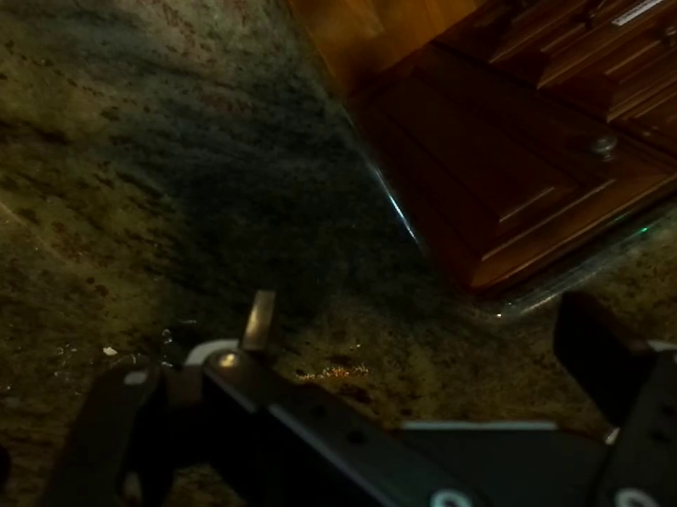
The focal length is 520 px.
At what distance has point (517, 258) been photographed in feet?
1.79

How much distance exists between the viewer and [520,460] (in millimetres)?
89

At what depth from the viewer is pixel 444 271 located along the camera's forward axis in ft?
1.46

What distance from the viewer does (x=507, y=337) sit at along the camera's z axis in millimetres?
499

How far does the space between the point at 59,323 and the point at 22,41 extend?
0.20 metres

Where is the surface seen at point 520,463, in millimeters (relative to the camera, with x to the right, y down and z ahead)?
(30, 35, 88)

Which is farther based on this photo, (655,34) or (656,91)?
(655,34)

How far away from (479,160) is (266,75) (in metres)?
0.48

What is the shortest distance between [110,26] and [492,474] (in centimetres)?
31.2

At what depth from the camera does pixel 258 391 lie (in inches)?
3.96

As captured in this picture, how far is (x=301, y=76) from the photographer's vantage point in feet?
1.10

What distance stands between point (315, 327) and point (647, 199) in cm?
35.3

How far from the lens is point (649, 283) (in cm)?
50.7

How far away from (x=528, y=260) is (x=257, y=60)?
1.147 feet

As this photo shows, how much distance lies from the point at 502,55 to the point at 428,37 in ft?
0.83

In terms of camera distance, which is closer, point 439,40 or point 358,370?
point 358,370

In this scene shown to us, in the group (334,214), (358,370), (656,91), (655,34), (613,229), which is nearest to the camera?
(334,214)

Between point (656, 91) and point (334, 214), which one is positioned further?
point (656, 91)

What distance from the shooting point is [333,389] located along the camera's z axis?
48.7 cm

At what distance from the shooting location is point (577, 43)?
32.42 inches

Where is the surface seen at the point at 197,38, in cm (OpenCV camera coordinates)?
(-8.5, -13.0, 30.9)

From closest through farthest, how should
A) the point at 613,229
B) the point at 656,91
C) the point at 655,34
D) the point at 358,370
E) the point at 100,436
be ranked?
the point at 100,436, the point at 358,370, the point at 613,229, the point at 656,91, the point at 655,34

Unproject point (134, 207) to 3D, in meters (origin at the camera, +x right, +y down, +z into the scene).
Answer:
(-0.142, -0.032, 0.354)
